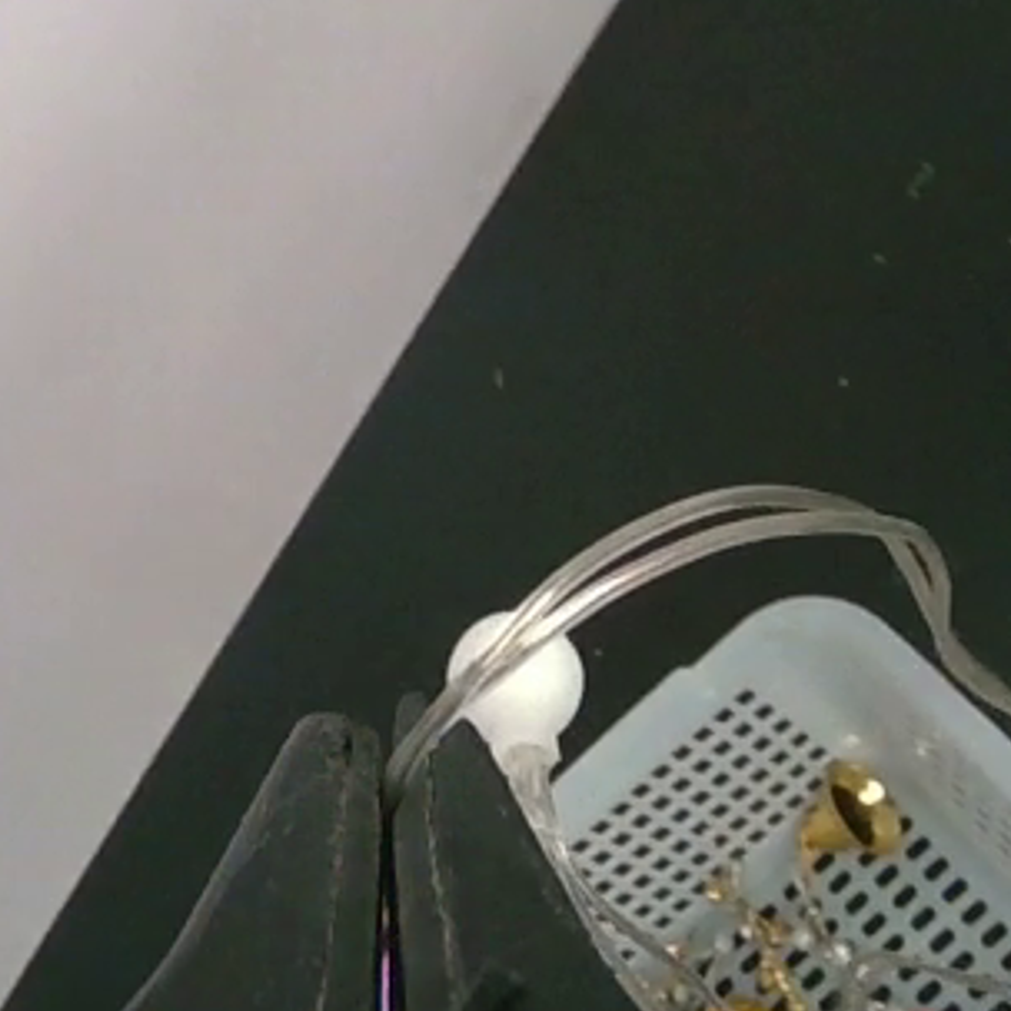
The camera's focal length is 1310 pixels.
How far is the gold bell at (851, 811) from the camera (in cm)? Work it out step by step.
True span ≈ 3.2 cm
Opposite edges: (851, 763), (851, 849)
Span in the image = 849 - 763 = 86 px
Depth = focal length * true span / span in the image = 1310 * 3.2 / 86 = 48.7 cm
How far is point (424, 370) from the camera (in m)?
0.75
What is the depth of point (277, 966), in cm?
5.9
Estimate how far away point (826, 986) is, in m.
0.49
